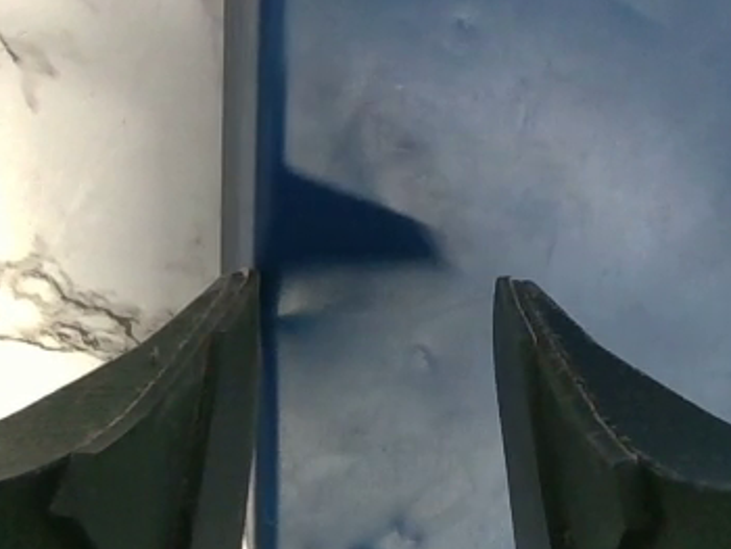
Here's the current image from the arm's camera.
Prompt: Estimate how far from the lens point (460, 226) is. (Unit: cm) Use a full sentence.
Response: From the lens, point (460, 226) is about 15.6 centimetres away.

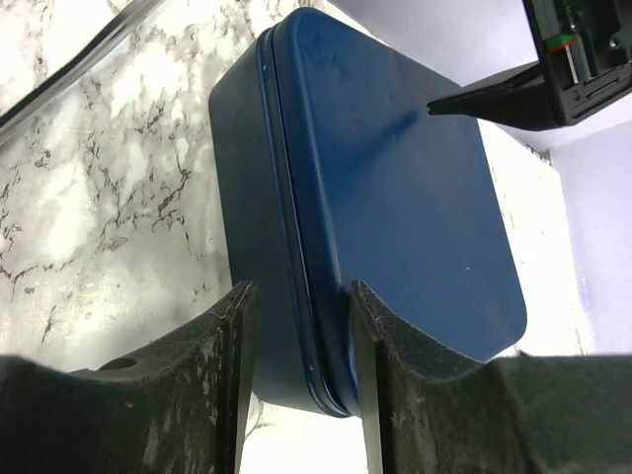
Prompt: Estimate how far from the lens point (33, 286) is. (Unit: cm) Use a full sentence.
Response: From the lens, point (33, 286) is about 14.7 centimetres away.

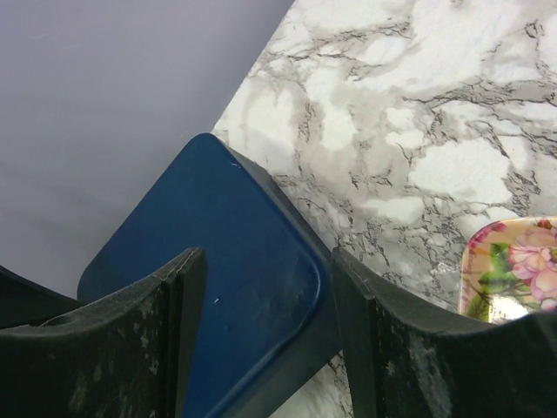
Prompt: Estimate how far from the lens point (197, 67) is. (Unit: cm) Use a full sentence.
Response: From the lens, point (197, 67) is about 39.6 centimetres away.

